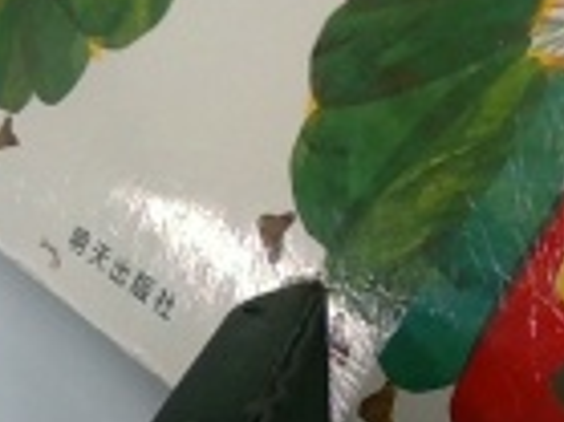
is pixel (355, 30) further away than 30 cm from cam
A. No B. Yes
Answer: A.
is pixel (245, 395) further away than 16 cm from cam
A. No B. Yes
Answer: A.
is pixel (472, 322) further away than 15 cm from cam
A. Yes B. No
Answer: B.
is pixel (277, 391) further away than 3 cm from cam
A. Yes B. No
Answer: A.
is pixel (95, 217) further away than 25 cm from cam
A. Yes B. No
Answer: B.
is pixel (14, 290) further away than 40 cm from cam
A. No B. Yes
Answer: A.
